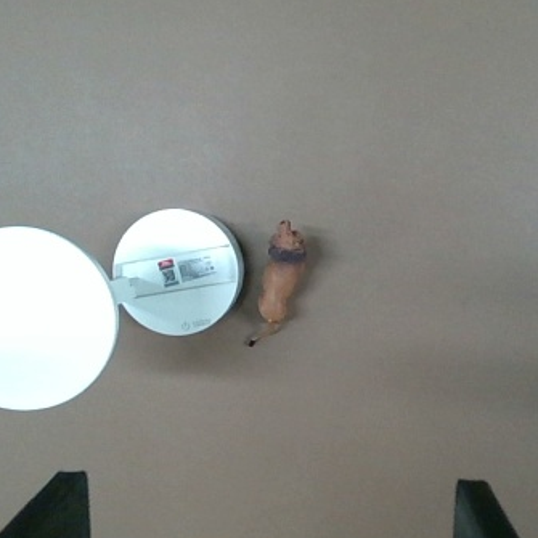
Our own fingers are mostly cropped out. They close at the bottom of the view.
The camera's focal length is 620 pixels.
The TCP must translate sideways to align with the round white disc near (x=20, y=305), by 17 cm left.
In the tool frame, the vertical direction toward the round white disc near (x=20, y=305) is up.
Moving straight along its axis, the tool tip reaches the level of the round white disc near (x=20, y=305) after 23 cm.
